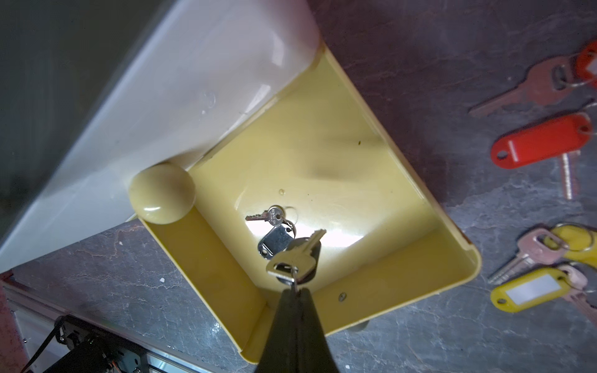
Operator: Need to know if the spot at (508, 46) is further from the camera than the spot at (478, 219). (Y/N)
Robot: N
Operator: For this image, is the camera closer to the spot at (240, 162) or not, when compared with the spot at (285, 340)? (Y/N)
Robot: N
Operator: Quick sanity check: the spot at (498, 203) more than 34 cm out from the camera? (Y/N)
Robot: N
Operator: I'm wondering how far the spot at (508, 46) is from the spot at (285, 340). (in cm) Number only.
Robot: 20.2
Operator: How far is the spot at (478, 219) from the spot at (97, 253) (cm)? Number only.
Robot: 48.1
